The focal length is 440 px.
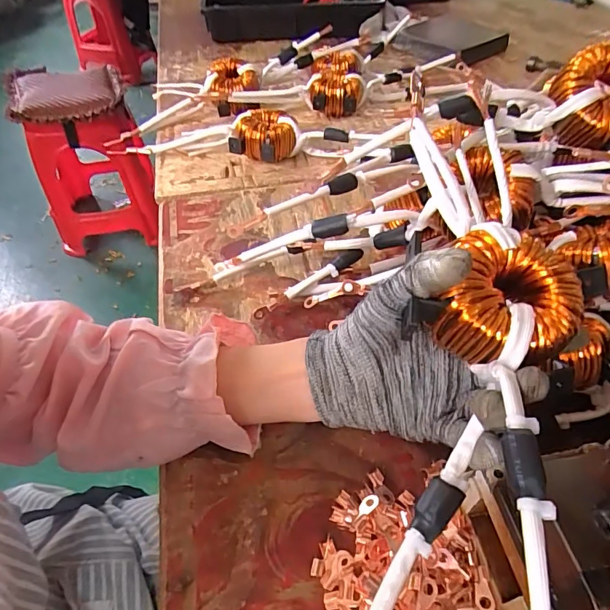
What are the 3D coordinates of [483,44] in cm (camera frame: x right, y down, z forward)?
(32.6, -47.0, 81.0)

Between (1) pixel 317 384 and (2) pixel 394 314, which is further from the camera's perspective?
(1) pixel 317 384

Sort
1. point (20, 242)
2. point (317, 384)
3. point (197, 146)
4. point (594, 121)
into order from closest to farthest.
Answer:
1. point (317, 384)
2. point (594, 121)
3. point (197, 146)
4. point (20, 242)

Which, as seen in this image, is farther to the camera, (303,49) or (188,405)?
(303,49)

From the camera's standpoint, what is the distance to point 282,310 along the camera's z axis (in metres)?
0.426

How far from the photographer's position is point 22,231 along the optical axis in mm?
1715

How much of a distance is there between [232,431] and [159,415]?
51 mm

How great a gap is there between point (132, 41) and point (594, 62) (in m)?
2.587

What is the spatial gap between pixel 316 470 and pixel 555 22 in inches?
45.46

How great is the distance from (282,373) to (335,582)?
0.136 m

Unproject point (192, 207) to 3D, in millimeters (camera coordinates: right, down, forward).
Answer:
(-135, -116, 540)

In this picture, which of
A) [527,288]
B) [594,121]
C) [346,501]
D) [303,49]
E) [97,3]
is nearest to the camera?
[527,288]

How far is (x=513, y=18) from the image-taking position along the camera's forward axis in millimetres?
1028

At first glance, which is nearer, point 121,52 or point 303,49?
point 303,49

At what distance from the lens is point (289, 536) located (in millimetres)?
288

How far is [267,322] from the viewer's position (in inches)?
16.82

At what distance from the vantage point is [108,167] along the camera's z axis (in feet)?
5.647

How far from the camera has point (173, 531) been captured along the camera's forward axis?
0.290 meters

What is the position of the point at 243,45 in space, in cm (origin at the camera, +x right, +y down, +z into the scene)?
(-12.1, -51.5, 90.5)

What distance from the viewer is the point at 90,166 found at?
67.03 inches

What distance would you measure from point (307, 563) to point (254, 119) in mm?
516

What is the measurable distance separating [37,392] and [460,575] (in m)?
0.299

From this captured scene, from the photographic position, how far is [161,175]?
1.905ft
